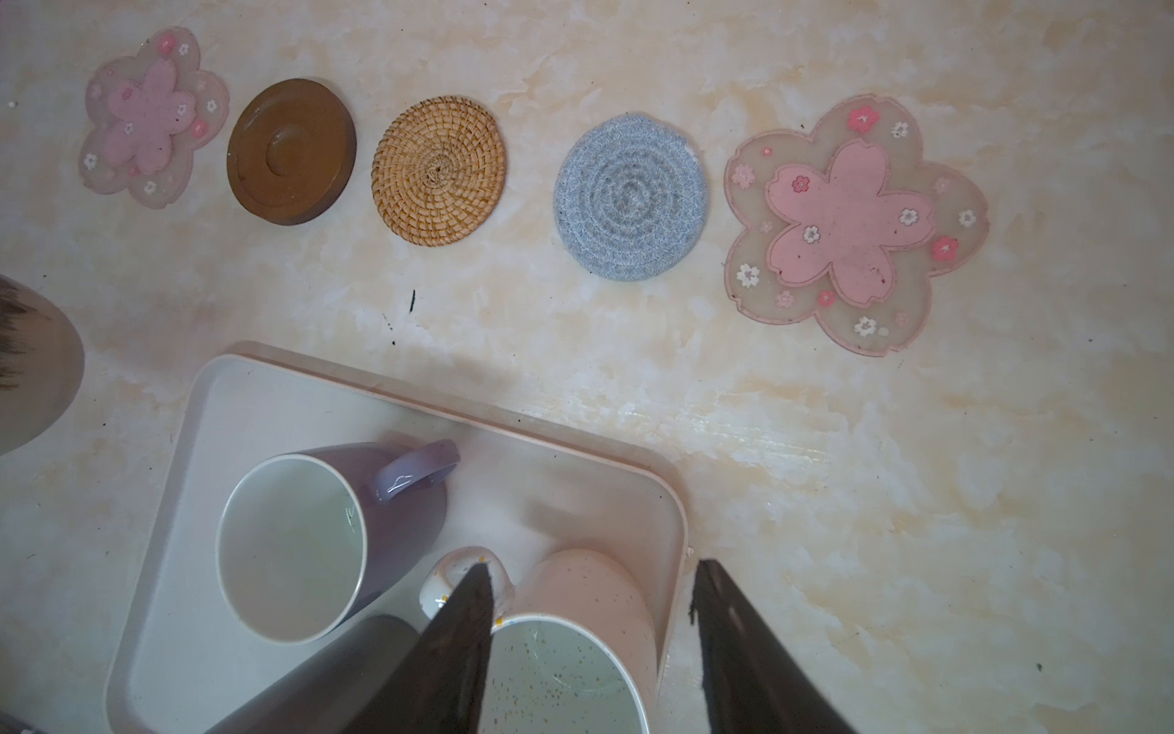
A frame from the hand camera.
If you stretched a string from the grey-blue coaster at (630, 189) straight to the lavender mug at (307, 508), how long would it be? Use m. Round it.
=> 0.28 m
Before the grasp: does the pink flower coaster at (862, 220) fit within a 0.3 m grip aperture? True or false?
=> true
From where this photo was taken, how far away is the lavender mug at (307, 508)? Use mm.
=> 254 mm
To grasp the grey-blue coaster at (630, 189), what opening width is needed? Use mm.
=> 104 mm
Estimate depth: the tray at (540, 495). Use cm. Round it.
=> 27 cm
